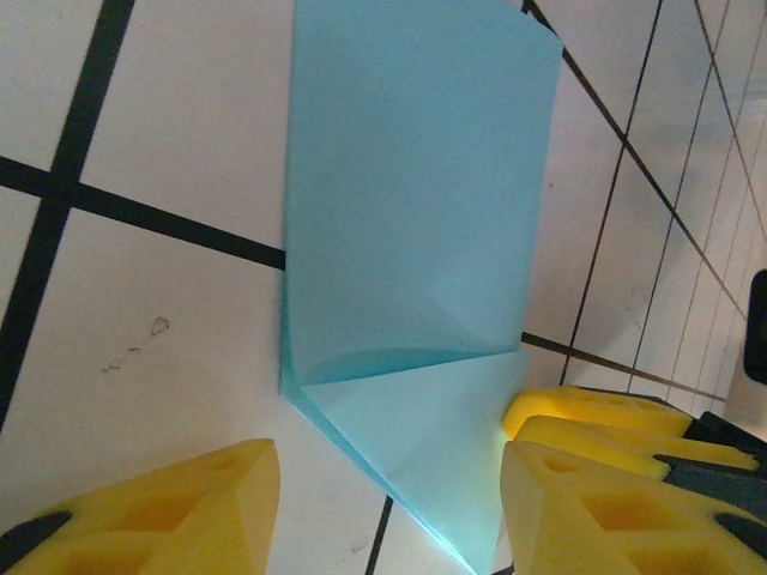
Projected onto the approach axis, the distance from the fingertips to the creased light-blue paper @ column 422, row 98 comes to 6.1 cm.
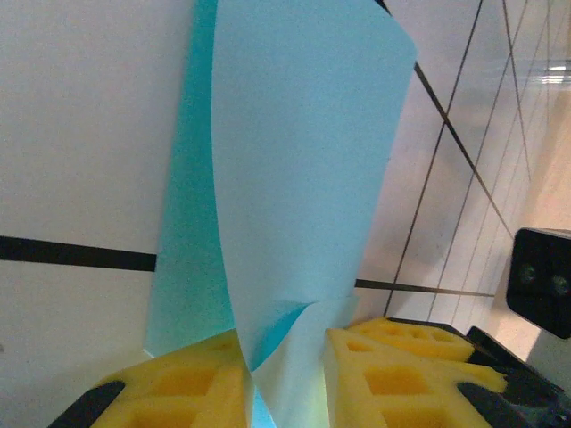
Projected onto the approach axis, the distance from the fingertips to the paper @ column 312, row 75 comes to 4.0 cm.
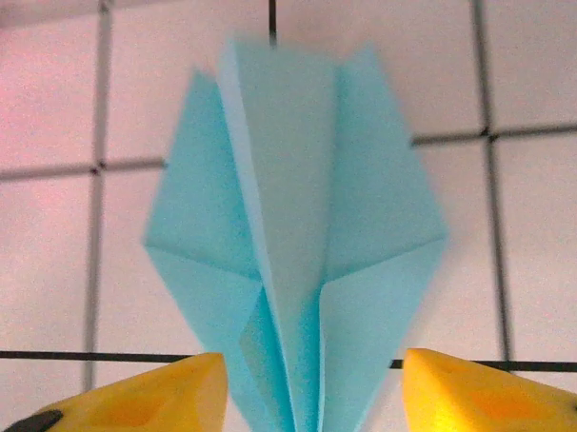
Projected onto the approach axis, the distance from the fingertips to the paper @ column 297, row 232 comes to 8.4 cm.
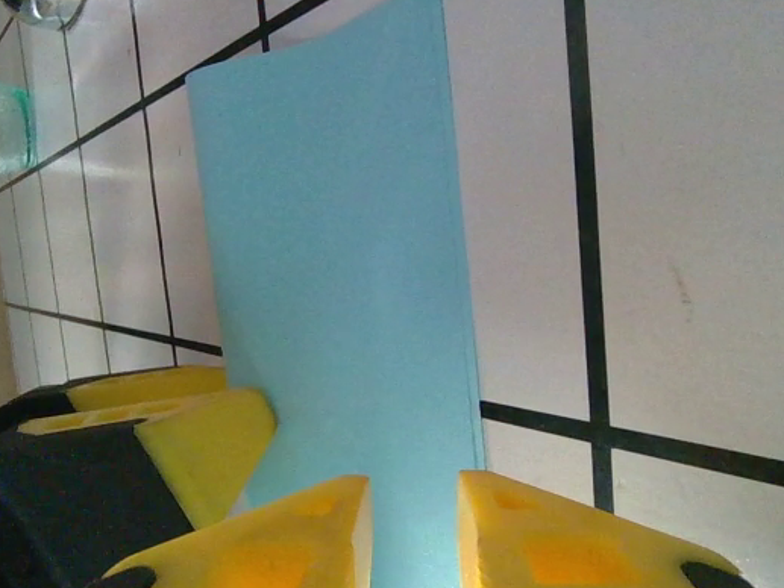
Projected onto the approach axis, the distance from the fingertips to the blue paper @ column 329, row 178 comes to 8.6 cm.
